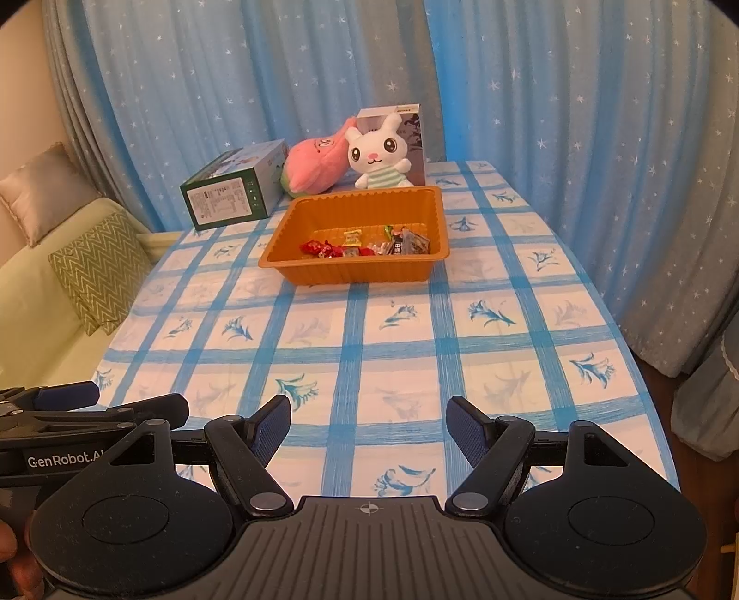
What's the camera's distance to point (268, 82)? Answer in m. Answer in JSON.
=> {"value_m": 0.861}
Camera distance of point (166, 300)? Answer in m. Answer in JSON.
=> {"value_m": 0.576}
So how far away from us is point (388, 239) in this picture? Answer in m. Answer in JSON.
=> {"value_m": 0.594}
